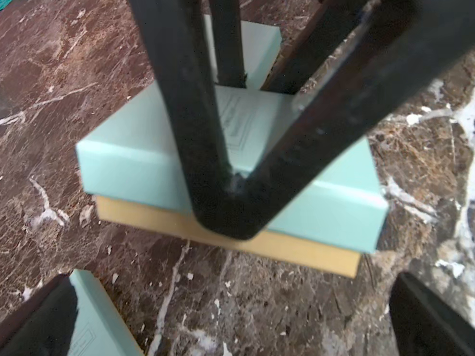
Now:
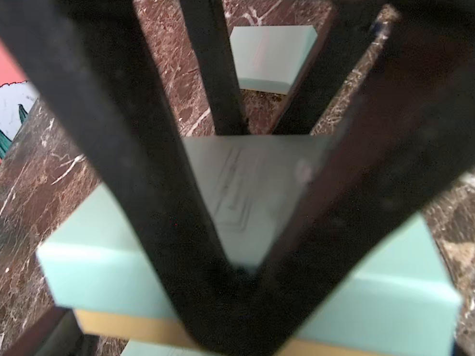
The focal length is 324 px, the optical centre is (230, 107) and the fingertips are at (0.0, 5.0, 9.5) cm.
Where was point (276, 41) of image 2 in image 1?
[249, 32]
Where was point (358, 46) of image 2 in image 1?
[346, 26]
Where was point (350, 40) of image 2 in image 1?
[341, 21]
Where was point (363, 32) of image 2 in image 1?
[352, 16]
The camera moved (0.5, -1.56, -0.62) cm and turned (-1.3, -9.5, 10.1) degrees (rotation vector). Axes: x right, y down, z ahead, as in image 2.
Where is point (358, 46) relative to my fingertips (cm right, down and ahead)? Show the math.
Match in image 1: (346, 26)
Lens distortion: small
Without the rotation = (346, 26) rotated by (1.3, 9.5, -10.1) degrees = (393, -14)
Parallax in y = -14 − 46 = -60 px
Pixels from centre = -14 − 107 = -121 px
Depth = (focal length × move down − pixels from centre × move ahead) / parallax = (324 × (-1.56) − (-121) × (-0.62)) / (-60) = (-505.44 − 75.02) / (-60) = -580.46 / (-60) = 9.7 cm
Right of the camera = (x − centre x) × depth / focal length = (358 − 230) × 9.7 / 324 = 3.8 cm
Down from the camera = (y − centre y) × depth / focal length = (46 − 107) × 9.7 / 324 = -1.8 cm
From the fingertips = (right, down, depth) − fingertips = (3.8, -1.8, 9.7) − (0.0, 5.0, 9.5) = (3.8, -6.8, 0.2) cm
Would closing now pinch that exact spot? no
